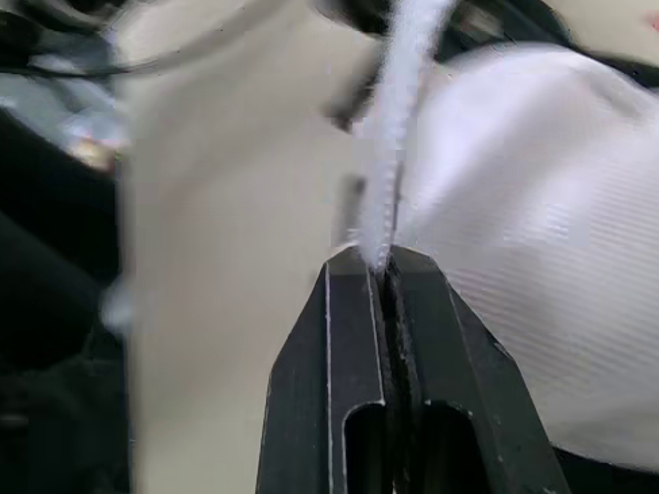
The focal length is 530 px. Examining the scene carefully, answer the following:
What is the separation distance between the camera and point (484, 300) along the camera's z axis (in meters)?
0.102

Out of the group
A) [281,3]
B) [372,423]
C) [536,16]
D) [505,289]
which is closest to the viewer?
[372,423]

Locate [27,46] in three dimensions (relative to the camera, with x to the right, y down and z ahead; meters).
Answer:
(-0.173, -0.115, 0.296)

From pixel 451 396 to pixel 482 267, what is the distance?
4.8cm

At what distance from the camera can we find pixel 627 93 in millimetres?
119

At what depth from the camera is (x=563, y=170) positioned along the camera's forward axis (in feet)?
0.357

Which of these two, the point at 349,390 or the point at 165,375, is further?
the point at 165,375

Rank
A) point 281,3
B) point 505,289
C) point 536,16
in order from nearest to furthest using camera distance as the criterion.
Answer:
point 505,289 < point 536,16 < point 281,3

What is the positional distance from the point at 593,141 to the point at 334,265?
0.068 m

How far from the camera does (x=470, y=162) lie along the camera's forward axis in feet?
0.359

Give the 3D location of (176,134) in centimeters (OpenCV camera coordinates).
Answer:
(-9.0, -6.7, 30.9)

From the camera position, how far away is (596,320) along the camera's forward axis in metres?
0.096

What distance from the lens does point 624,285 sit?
96 millimetres

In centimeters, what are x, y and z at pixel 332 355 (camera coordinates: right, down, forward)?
(0.0, 1.4, 6.7)

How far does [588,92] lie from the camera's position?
115 mm

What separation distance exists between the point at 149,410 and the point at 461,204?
0.176 m

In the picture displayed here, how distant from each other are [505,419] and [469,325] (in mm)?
14

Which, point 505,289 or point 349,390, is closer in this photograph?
point 349,390

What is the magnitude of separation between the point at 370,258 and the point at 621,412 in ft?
0.183

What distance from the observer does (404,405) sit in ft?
0.216

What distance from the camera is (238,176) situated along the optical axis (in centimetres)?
26.6
